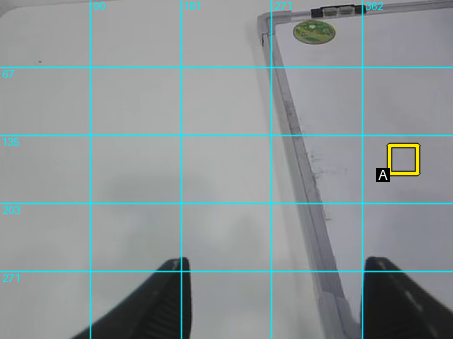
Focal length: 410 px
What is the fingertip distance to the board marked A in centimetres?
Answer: about 31.3 centimetres
